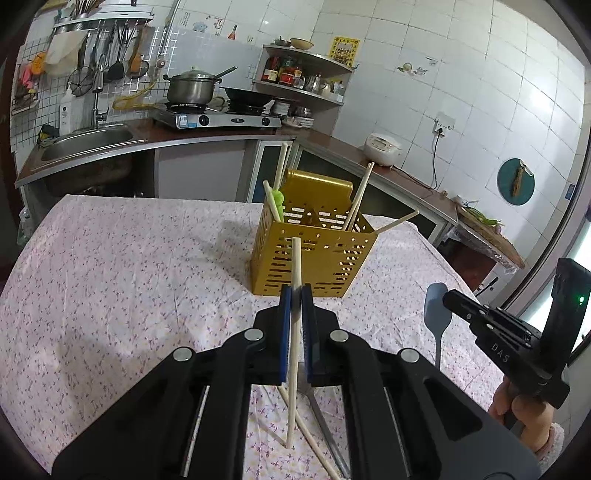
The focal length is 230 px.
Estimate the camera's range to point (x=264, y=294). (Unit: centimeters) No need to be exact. 33 cm.
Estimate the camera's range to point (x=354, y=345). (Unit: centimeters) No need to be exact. 7 cm.
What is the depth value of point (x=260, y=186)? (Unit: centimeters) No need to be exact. 144 cm.
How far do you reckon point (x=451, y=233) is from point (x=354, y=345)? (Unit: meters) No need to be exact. 1.32 m.
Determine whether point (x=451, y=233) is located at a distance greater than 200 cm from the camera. No.
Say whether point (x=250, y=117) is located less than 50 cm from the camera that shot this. No.
